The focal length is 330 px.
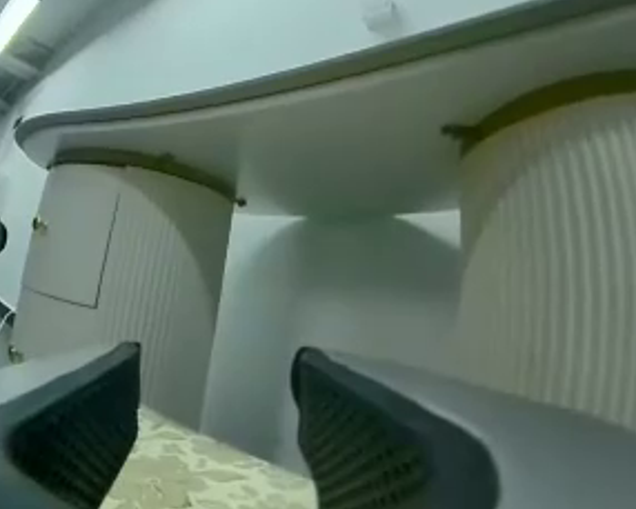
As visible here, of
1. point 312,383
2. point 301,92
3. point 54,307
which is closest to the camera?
point 312,383

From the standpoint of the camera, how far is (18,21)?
1545 millimetres

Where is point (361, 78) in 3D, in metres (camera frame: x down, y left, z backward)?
(-0.150, -0.044, -0.276)

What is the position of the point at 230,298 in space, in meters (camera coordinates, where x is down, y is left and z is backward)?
(0.118, 0.219, -0.850)

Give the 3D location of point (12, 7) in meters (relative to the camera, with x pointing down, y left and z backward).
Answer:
(-1.846, 2.217, -1.399)

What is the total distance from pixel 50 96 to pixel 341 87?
2858 millimetres

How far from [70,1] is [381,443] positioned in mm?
3306

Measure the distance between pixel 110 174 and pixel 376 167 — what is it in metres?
0.39

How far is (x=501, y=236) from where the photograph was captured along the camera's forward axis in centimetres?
29.9

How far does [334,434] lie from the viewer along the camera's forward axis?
0.09 m

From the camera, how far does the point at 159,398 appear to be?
0.47 metres

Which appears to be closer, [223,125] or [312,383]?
[312,383]

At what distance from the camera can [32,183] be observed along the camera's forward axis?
1.70 metres

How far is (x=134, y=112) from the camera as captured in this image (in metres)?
0.34

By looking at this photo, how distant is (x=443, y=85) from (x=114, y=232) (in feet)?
1.48

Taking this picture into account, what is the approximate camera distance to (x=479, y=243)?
1.087 feet

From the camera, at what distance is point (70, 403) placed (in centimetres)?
5.9

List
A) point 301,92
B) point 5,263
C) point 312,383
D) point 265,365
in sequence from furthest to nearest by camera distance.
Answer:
point 5,263
point 265,365
point 301,92
point 312,383

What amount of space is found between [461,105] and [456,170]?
0.520 feet

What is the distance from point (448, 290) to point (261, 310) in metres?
0.41

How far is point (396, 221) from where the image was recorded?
0.72 meters

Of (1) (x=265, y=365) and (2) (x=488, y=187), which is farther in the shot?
(1) (x=265, y=365)

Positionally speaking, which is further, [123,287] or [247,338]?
[247,338]
